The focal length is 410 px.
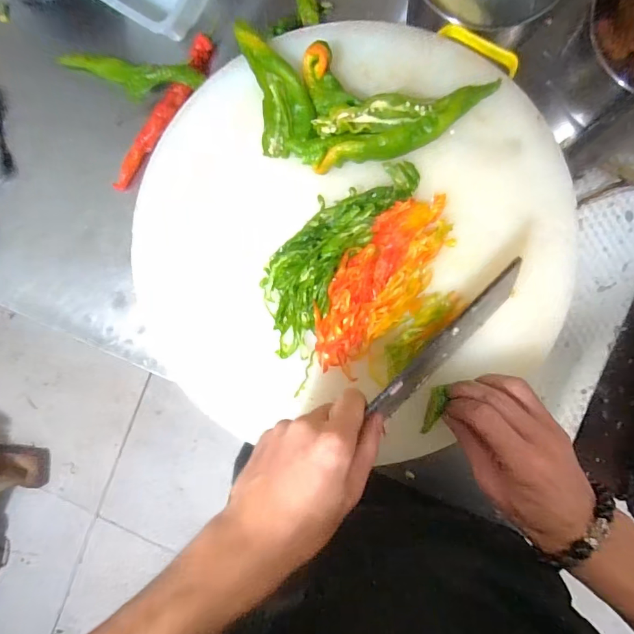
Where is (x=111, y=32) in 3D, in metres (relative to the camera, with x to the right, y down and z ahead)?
(-0.302, -0.418, 0.600)

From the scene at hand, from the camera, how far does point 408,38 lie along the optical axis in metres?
0.391

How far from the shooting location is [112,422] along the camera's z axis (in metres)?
1.381

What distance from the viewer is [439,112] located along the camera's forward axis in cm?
35.5

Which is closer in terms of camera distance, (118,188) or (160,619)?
(160,619)

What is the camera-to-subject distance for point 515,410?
307 millimetres

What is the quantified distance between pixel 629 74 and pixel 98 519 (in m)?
1.706

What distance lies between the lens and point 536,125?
369 mm

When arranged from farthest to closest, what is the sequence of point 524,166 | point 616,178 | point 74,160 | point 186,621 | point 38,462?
point 38,462, point 74,160, point 616,178, point 524,166, point 186,621

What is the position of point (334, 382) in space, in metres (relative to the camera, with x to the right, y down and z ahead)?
(0.017, 0.062, 0.389)

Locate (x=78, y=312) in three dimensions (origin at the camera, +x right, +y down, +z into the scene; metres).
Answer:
(-0.314, -0.006, 0.538)

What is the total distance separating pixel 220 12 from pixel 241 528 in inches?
24.07

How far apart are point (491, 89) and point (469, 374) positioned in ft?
0.840

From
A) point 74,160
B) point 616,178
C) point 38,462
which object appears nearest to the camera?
point 616,178

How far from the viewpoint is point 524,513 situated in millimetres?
293

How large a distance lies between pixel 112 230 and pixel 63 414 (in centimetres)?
121.2

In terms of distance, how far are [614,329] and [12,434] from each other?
1720 millimetres

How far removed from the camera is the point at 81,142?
1.768 ft

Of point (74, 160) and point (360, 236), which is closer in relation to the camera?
point (360, 236)

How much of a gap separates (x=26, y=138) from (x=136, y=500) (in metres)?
1.260

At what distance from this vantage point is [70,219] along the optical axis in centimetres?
53.0

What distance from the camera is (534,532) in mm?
298

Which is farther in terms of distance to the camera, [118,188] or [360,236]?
[118,188]
